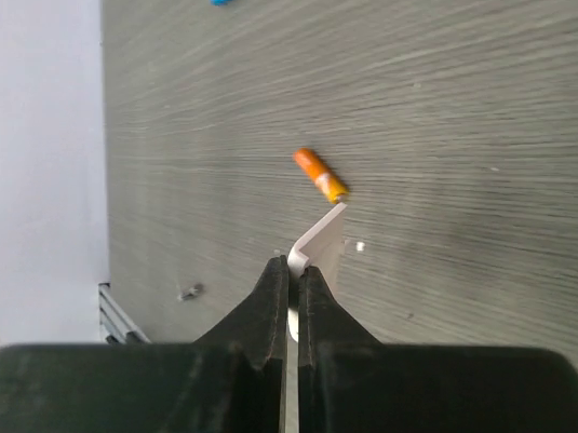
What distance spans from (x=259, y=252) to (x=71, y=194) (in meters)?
0.539

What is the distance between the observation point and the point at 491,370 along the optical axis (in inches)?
1.29

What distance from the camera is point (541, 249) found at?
0.145 m

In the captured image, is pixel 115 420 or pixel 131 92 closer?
pixel 115 420

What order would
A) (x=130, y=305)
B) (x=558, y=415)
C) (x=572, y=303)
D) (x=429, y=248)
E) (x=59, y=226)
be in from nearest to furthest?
(x=558, y=415) < (x=572, y=303) < (x=429, y=248) < (x=130, y=305) < (x=59, y=226)

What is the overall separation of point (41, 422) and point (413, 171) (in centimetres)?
17.9

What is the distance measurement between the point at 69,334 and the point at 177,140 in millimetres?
509

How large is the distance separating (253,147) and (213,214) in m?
0.086

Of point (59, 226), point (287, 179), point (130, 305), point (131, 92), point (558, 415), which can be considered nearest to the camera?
point (558, 415)

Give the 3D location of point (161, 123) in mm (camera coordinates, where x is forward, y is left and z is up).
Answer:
(458, 136, 99)

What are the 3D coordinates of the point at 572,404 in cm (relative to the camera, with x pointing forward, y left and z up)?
(3.1, -2.2, -1.4)

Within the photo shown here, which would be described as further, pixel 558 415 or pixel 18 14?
pixel 18 14

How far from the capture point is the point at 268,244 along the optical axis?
29.3 centimetres

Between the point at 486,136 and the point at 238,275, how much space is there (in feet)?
0.727

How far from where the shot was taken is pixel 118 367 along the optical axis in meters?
0.034

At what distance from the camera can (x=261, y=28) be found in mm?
286

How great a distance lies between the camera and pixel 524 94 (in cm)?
14.7

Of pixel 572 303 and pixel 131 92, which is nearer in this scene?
pixel 572 303

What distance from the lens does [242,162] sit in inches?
12.50

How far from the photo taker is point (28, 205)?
0.684 m

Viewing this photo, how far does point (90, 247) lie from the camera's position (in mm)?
743

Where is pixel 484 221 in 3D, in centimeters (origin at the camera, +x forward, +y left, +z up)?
(16.2, -7.6, -0.2)

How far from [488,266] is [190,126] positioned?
0.303 meters
